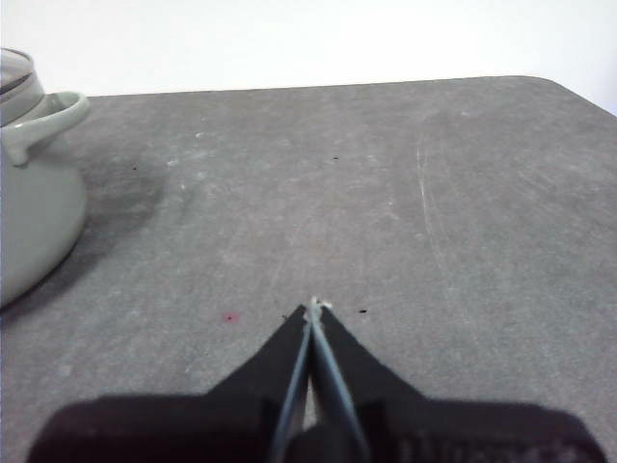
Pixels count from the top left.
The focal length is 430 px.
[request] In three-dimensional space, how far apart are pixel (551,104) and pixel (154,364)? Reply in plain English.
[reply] The vector from pixel (551,104) to pixel (154,364) has a length of 60.6 cm.
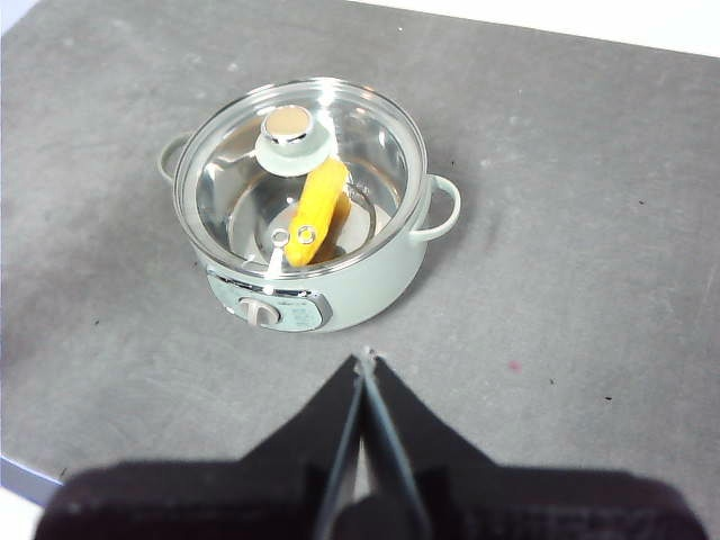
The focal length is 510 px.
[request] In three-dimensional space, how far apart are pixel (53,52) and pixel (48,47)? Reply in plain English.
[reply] The vector from pixel (53,52) to pixel (48,47) has a length of 1.8 cm.
